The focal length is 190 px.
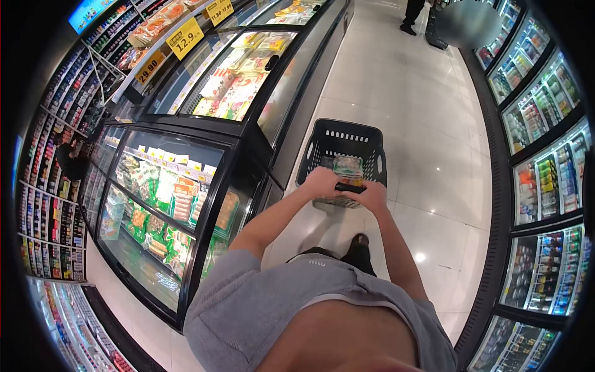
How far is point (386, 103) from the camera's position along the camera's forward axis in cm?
151.5

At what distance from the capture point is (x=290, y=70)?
3.281ft

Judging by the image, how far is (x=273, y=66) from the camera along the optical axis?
72.8 centimetres

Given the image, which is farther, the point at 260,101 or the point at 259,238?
the point at 260,101

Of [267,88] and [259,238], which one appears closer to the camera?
[259,238]

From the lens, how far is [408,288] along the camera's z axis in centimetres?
34.2

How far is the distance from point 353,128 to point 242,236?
87.4cm

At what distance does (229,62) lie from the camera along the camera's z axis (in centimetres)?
100.6

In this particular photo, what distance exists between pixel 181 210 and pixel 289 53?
975mm

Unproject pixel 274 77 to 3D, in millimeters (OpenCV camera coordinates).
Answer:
(-139, -512, 715)

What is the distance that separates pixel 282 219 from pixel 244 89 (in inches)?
39.61

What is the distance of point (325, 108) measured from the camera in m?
1.471

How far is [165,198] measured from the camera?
0.884 metres

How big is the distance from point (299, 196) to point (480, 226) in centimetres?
153.3

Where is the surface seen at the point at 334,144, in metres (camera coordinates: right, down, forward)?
(0.188, -0.319, 1.194)

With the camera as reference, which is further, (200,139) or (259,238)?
(200,139)

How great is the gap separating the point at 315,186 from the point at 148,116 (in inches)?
37.71

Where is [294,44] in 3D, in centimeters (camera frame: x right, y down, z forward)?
(-5.7, -77.1, 75.5)

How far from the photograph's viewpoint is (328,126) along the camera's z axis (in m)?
1.042

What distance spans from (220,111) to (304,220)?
91.8 cm

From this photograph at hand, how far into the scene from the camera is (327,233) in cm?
137.1
